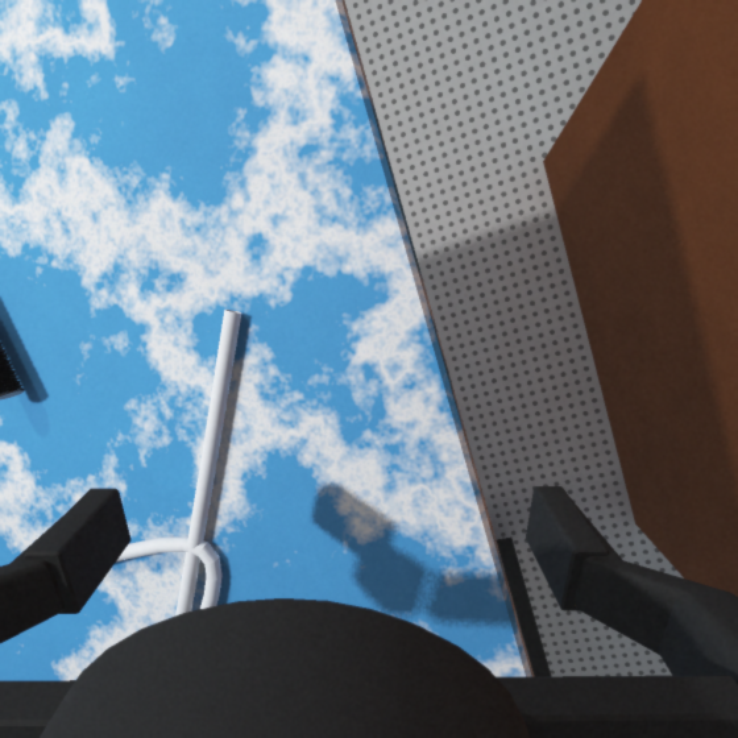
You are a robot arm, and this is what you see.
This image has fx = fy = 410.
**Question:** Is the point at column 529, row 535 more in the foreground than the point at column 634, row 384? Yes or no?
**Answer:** Yes

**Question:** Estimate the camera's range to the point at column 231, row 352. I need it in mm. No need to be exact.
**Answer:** 153 mm

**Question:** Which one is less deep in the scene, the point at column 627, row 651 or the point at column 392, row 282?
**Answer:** The point at column 392, row 282

